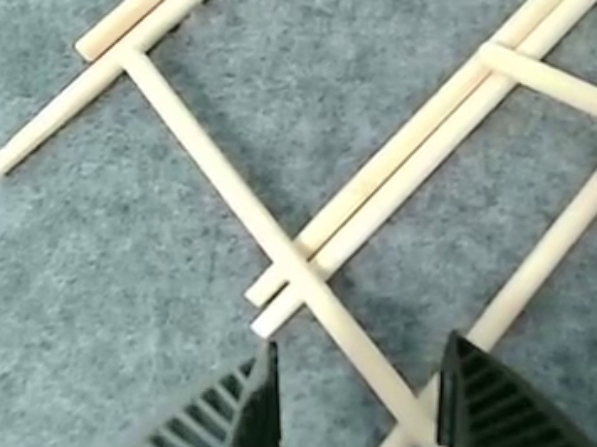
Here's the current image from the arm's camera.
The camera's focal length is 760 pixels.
Q: From this vantage point, how far off is the spot at (394, 147)? No need to be exact.
A: approx. 7 in
Q: Range to the spot at (300, 234)? No need to be exact.
A: approx. 7 in
Q: Measure how far the spot at (552, 256) and the spot at (300, 234) are from each other. No need to be exact.
A: approx. 2 in
Q: What distance is the spot at (305, 56) from the camera at? No need to be exact.
A: approx. 7 in
Q: How far into the scene is the spot at (169, 81), counting from the camera? No need to be exact.
A: approx. 7 in
Q: distance from camera to the spot at (589, 355)? No need to be exact.
A: approx. 6 in
Q: Looking at this photo, what's the depth of the spot at (552, 256)? No need to be exact.
A: approx. 6 in
